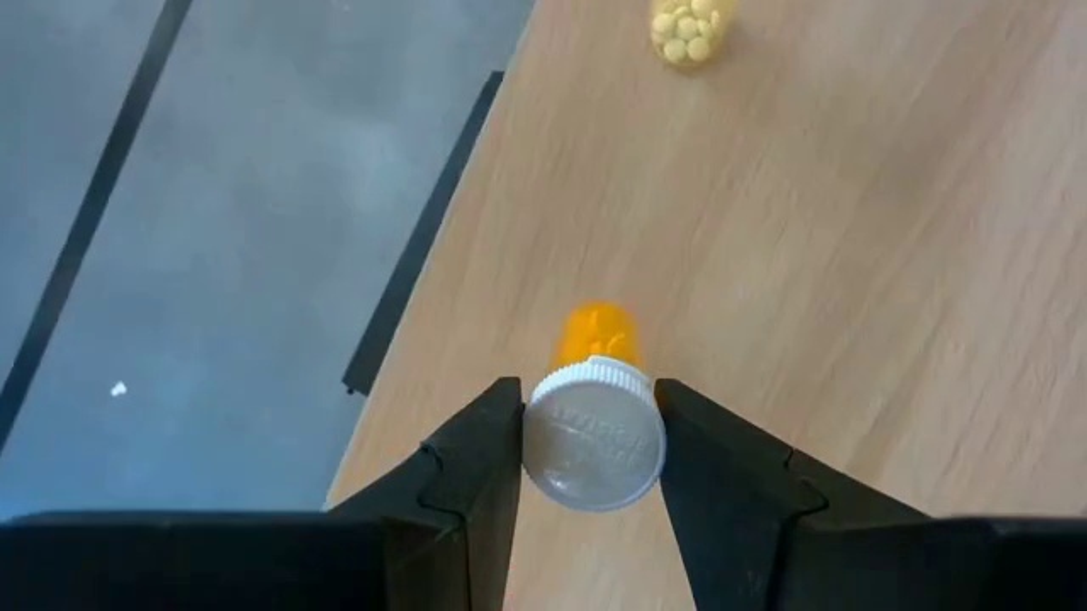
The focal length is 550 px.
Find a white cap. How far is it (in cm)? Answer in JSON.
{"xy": [595, 425], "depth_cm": 9.3}
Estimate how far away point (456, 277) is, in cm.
17.2
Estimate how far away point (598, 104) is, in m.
0.167
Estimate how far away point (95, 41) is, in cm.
104.0
